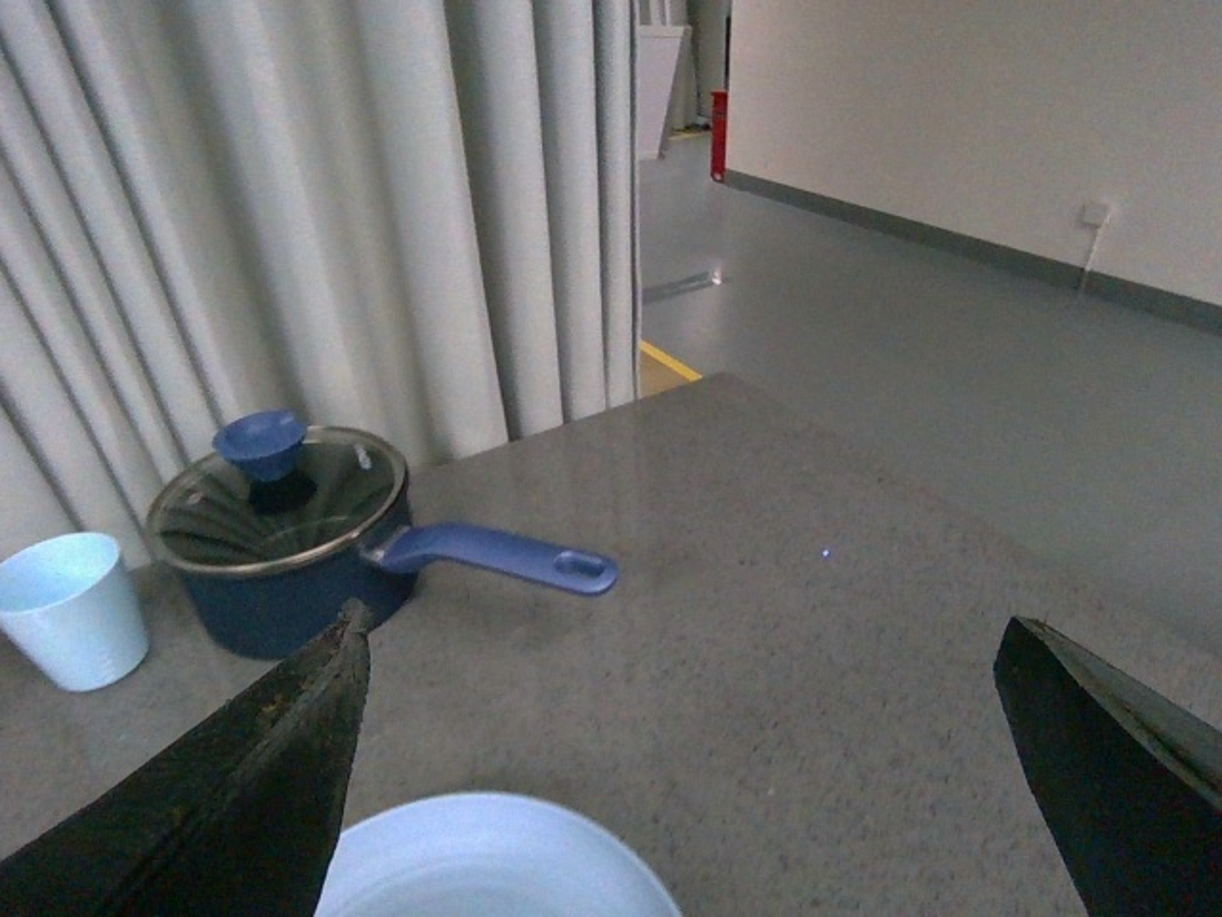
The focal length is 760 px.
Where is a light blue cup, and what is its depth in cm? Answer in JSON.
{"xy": [69, 610], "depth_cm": 44.5}
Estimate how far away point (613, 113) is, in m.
0.588
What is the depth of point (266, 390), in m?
0.592
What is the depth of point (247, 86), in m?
0.484
